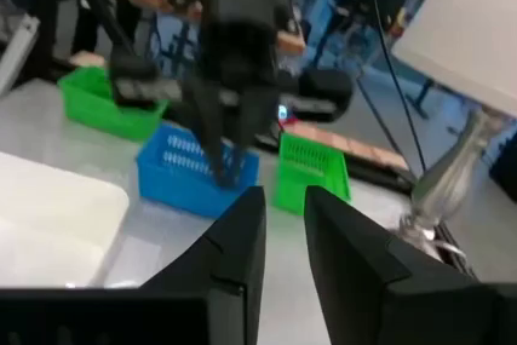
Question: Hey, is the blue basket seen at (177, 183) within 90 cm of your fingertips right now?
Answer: Yes

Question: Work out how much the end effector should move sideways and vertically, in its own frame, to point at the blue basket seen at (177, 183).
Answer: 11.2 cm left and 16.3 cm down

